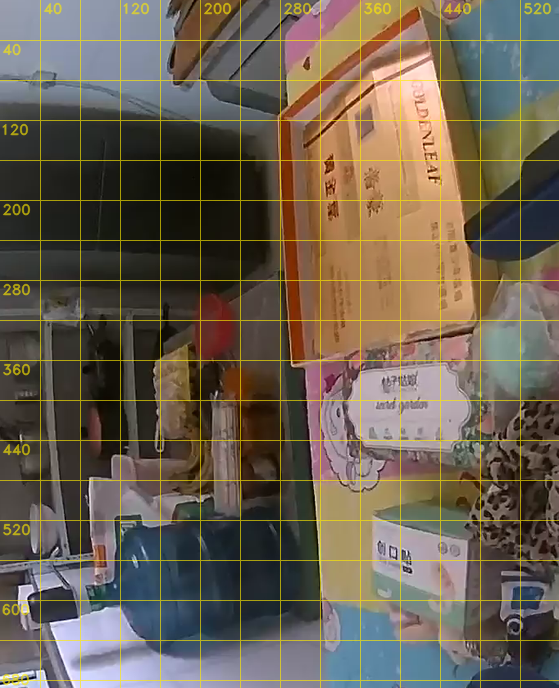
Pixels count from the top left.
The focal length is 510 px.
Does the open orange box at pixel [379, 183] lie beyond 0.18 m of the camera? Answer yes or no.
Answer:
yes
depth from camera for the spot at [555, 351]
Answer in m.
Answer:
It's roughly 0.22 m from the lens.
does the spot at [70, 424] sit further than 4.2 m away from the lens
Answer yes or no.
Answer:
no
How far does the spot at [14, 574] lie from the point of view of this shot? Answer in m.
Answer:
I'd say 1.74 m.
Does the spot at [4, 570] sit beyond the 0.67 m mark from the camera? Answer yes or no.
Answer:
yes
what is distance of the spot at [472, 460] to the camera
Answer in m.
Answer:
Roughly 0.29 m from the viewpoint.
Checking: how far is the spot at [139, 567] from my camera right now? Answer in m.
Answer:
It's roughly 0.91 m from the lens.
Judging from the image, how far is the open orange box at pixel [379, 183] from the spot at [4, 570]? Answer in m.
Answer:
Straight line: 1.85 m.
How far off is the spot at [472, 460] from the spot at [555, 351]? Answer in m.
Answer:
~0.10 m
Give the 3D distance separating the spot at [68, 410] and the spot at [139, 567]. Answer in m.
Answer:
Roughly 1.40 m in a straight line.
